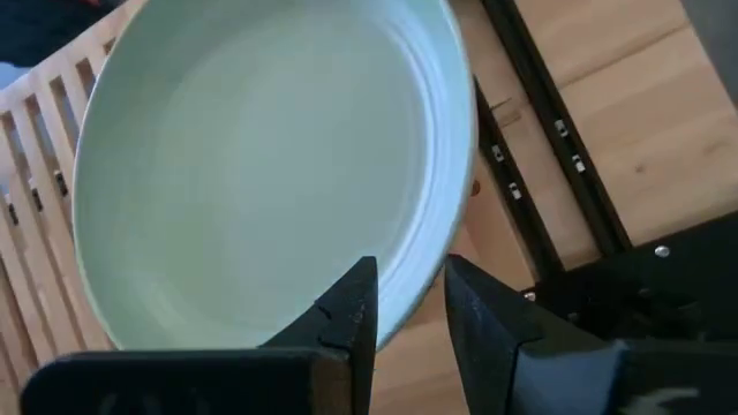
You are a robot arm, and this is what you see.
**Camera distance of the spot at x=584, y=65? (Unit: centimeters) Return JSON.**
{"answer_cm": 31.1}

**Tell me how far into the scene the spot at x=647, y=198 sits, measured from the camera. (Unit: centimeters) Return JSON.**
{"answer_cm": 30.2}

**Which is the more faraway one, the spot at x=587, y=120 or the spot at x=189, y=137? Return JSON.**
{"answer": "spot at x=587, y=120"}

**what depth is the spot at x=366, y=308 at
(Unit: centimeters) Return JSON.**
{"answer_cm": 7.4}

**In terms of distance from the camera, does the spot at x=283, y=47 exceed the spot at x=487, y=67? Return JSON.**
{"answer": false}

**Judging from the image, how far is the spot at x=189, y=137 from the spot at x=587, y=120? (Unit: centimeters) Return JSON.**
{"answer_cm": 30.0}

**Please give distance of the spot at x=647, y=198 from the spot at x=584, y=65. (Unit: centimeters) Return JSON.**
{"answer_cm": 12.2}

